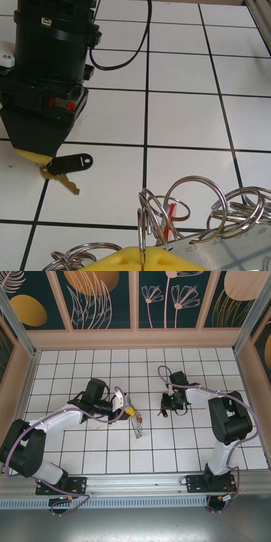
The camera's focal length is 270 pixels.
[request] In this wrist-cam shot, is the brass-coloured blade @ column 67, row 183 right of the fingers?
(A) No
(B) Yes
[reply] A
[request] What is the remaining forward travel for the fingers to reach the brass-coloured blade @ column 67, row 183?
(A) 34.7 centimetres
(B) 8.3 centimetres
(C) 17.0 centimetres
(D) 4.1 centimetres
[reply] C
